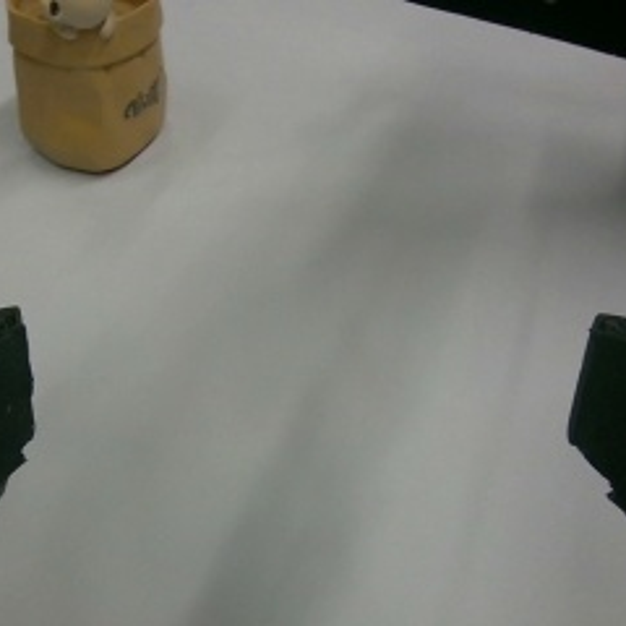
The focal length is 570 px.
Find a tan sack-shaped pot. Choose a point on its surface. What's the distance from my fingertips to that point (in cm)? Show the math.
Where the fingertips would meet: at (299, 345), depth ≈ 11.2 cm
Tan sack-shaped pot: at (92, 79), depth ≈ 26.6 cm
Forward = object depth - fingertip depth = 26.6 - 11.2 = 15.4 cm
Right of the fingertips ≈ -8.3 cm
Down from the fingertips ≈ -11.7 cm
Distance = √(forward² + right² + down²) = √(15.4² + (-8.3)² + (-11.7)²) = 21.0 cm
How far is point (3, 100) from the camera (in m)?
0.345
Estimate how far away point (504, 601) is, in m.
0.190
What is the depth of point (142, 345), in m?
0.243
